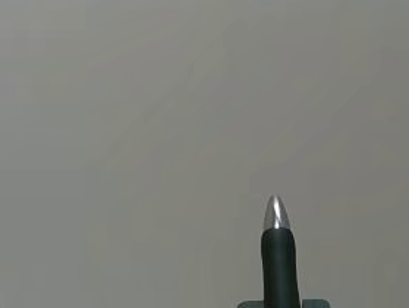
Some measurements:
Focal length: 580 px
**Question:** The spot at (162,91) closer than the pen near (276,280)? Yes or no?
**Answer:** No.

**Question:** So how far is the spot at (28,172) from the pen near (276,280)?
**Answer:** 11.1 in.

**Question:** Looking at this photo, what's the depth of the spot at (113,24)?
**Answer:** 14.2 in.

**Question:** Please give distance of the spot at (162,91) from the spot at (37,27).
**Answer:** 4.3 in.

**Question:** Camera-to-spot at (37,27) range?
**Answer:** 15.5 in.

